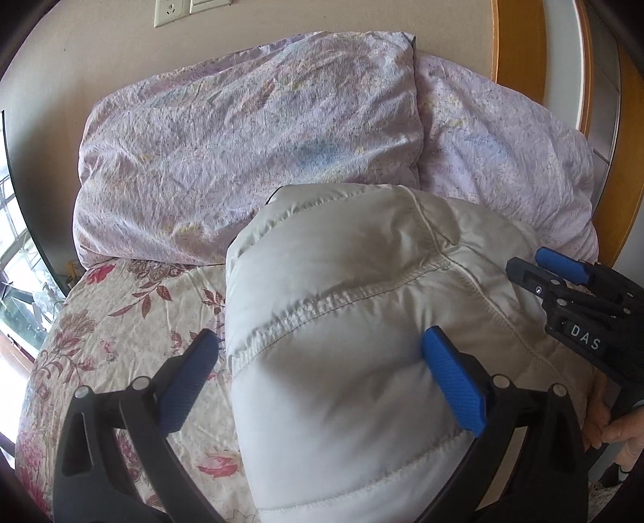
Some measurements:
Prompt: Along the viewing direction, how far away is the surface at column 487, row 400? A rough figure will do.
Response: 6 cm or so.

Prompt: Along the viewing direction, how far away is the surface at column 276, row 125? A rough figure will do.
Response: 28 cm or so.

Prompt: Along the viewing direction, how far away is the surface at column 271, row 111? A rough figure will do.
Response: 27 cm or so.

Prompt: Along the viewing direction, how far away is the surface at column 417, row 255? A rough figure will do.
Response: 15 cm or so.

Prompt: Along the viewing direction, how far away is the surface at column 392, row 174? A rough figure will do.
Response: 29 cm or so.

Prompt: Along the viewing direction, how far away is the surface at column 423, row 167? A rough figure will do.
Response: 33 cm or so.

